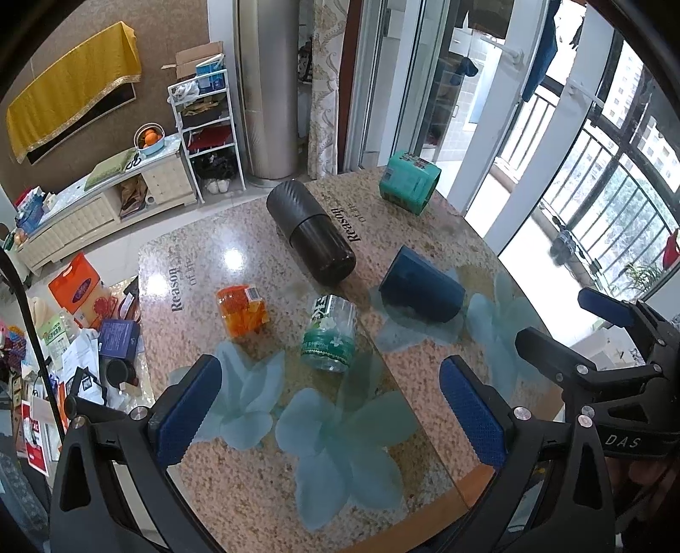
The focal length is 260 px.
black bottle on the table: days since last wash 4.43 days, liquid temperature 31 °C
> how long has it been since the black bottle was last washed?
4.43 days
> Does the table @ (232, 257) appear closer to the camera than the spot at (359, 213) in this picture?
Yes.
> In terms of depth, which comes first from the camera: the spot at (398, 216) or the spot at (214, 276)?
spot at (214, 276)
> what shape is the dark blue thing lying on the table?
roughly a cylinder
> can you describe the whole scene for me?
several containers and a small orange item sit on a speckled tabletop decorated with pale blue flowers, with dark gripper parts in the foreground. to the left there's a pile of clutter, a low cabinet and a white shelf rack, and a yellow cloth hangs over something on the wall. on the right, open glass doors lead to a bright balcony with a railing.
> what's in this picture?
a speckled table with a few containers lying on it, seen between dark gripper jaws in a cluttered room.
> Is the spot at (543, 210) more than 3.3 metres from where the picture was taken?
No.
